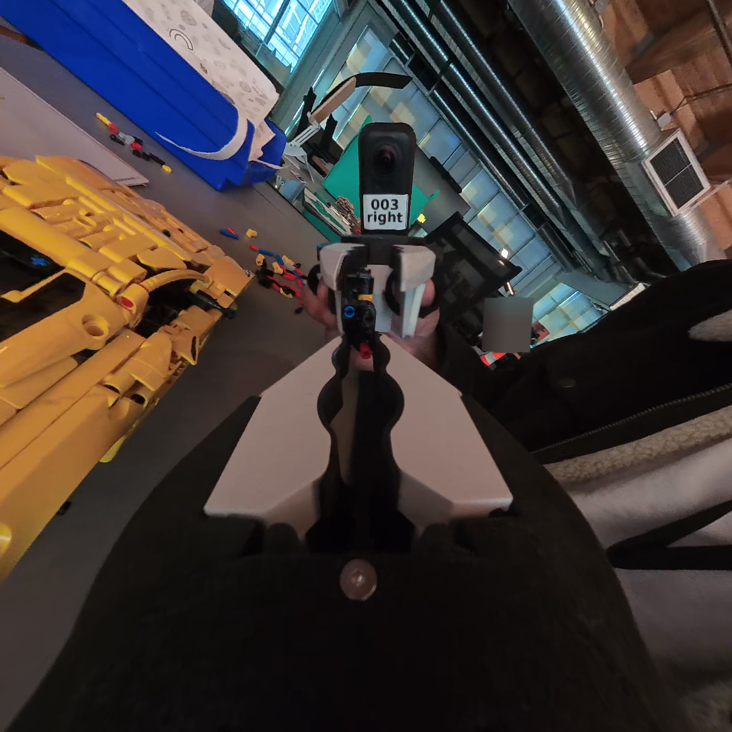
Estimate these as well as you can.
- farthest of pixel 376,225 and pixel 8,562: pixel 376,225
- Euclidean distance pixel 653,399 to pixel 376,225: 28.1cm
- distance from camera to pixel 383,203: 26.5cm
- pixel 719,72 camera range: 263.7cm
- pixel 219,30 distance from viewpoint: 46.5cm
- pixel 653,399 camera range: 25.9cm
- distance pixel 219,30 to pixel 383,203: 48.1cm
